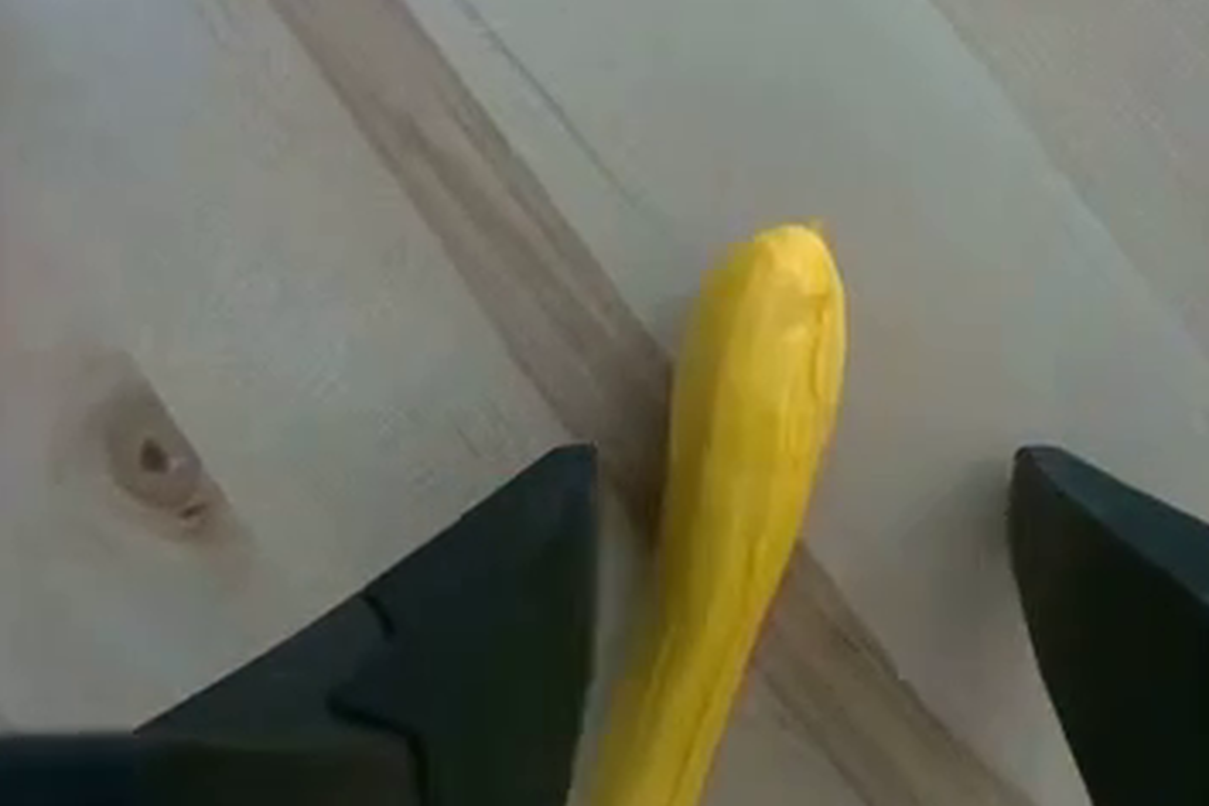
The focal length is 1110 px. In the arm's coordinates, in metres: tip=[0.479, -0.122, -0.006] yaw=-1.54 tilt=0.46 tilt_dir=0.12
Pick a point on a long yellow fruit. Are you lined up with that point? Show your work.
Long yellow fruit: at (770, 326)
Spot straight below the gripper: (834, 493)
Offset right in the image ≈ -0.006 m
Offset up in the image ≈ 0.014 m
Image right, in the arm's axes = (cos(yaw), sin(yaw)) = (cos(-1.54), sin(-1.54)) = (0.031, -1.000)
Image up, in the arm's axes = (-sin(yaw), cos(yaw)) = (1.000, 0.031)
Move = offset right * image right + offset up * image up = -0.006 * (0.031, -1.000) + 0.014 * (1.000, 0.031) = (0.014, 0.006) m
Goal = tip + move = (0.479, -0.122) + (0.014, 0.006) = (0.493, -0.116) m
Length of the move = sqrt(0.014^2 + 0.006^2) = 0.015 m
Lined up (within 0.02 m)? 0.015 < 0.02, so yes
